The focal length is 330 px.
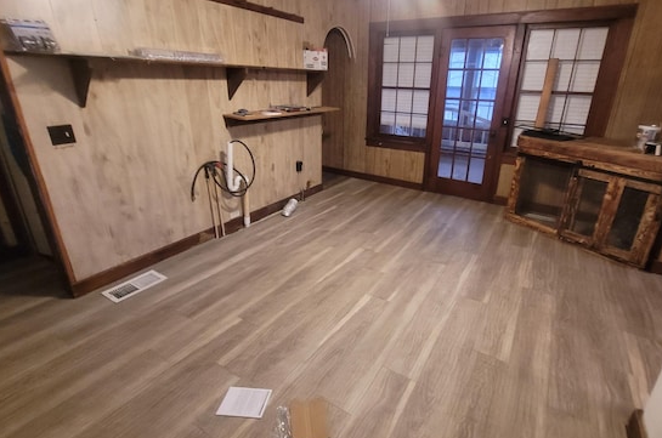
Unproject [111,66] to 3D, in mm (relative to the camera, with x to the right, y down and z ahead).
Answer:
(-1456, -1018, 2283)

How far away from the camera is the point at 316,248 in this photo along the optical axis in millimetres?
3081

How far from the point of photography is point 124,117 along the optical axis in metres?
2.41

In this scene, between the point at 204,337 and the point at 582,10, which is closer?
the point at 204,337

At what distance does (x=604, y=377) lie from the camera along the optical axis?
65.7 inches

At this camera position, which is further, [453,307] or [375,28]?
[375,28]

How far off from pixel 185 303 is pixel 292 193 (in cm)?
214

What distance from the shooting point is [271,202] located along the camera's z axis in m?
3.88

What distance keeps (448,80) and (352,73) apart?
144 centimetres

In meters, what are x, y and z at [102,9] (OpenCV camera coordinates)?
(-1.43, -1.32, 2.16)

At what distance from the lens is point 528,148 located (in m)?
3.39

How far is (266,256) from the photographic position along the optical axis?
2.93 metres

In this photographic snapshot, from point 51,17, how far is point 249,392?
2.35m

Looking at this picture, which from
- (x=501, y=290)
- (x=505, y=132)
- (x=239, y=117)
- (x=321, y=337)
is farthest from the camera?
(x=505, y=132)

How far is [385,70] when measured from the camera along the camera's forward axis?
468 cm

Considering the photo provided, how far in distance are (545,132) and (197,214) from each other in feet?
11.8

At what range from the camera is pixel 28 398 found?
1.63 meters

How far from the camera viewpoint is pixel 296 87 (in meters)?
3.88

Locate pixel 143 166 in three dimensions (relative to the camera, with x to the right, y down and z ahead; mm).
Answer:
(-1410, -395, 2591)

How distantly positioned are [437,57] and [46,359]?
15.2ft

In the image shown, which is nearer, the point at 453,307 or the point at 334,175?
the point at 453,307

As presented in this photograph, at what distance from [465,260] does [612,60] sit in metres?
2.58

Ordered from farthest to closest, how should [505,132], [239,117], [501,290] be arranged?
[505,132], [239,117], [501,290]
